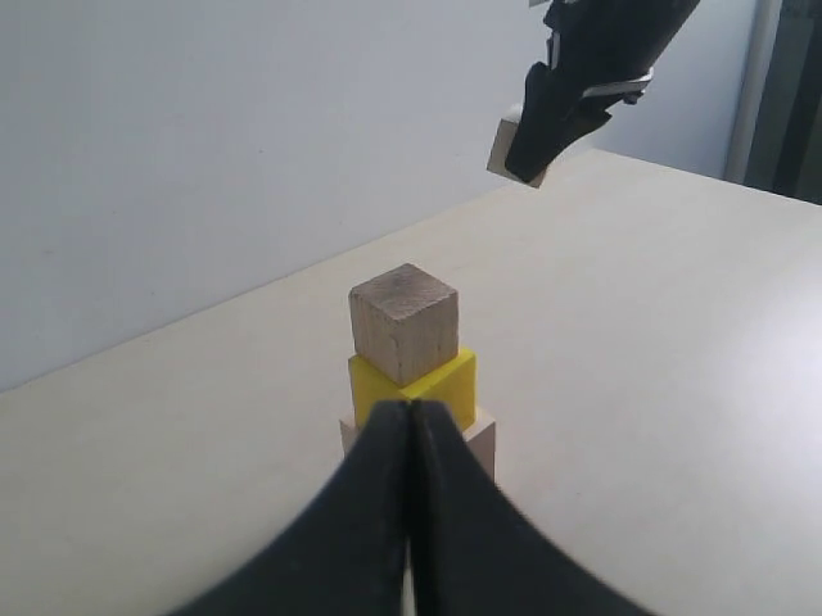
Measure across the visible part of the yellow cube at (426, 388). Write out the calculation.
True size ~ 8.2 cm
Edges: (352, 388), (474, 388)
Size in the image = 474 - 352 = 122 px
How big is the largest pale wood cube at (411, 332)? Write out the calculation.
True size ~ 6.8 cm
Edges: (383, 273), (429, 371)
Size in the image = sqrt((429 - 383)**2 + (371 - 273)**2) = 108 px
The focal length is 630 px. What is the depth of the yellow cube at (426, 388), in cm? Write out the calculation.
Depth = focal length * true size / size in the image = 630 * 8.2 / 122 = 42.3 cm
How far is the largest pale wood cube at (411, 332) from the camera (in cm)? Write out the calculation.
Depth = focal length * true size / size in the image = 630 * 6.8 / 108 = 39.7 cm
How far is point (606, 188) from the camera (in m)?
0.983
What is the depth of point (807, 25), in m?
1.455
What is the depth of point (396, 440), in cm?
9.8
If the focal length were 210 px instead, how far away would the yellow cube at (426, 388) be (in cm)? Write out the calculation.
Depth = focal length * true size / size in the image = 210 * 8.2 / 122 = 14.1 cm
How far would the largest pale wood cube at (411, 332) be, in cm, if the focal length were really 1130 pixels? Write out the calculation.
Depth = focal length * true size / size in the image = 1130 * 6.8 / 108 = 71.1 cm
